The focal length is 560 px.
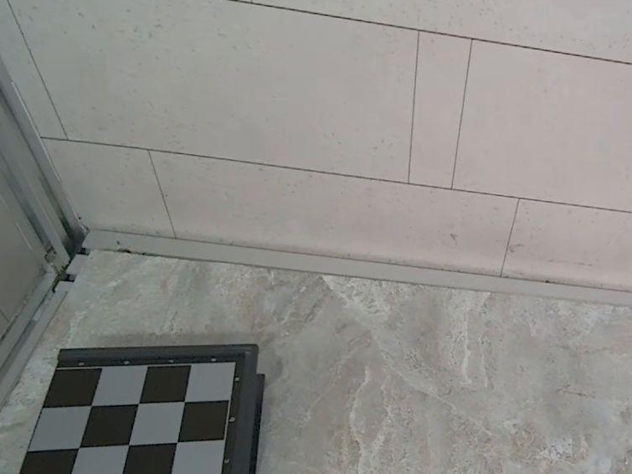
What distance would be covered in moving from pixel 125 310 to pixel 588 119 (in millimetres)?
381

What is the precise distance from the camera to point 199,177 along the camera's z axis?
1.695 ft

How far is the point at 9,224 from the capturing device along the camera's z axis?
54.0cm

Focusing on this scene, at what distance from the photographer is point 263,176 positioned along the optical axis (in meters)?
0.50

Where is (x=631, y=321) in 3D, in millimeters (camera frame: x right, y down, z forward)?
(274, 68, 438)

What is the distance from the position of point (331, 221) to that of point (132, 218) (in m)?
0.17

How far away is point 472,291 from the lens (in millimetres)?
479

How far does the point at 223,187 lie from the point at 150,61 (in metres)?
0.10

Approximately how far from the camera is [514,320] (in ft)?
1.49

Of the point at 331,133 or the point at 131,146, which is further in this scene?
the point at 131,146

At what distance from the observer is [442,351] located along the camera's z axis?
1.445ft

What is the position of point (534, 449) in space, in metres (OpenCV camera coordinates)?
(0.155, 0.144, 0.372)

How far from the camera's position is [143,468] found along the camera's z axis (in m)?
0.37

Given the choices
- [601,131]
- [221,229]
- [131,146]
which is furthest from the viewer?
[221,229]

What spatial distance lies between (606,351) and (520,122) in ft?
0.63

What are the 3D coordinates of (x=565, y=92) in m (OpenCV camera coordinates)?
(0.175, -0.098, 0.377)

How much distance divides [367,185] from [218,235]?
0.500 ft

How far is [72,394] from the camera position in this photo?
409 millimetres

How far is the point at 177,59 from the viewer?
1.473 feet

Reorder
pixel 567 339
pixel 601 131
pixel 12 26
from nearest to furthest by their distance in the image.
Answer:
pixel 601 131
pixel 567 339
pixel 12 26

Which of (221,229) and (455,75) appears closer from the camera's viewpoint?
(455,75)

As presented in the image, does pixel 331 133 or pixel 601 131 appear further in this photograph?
pixel 331 133

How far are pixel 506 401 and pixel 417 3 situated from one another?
269 mm
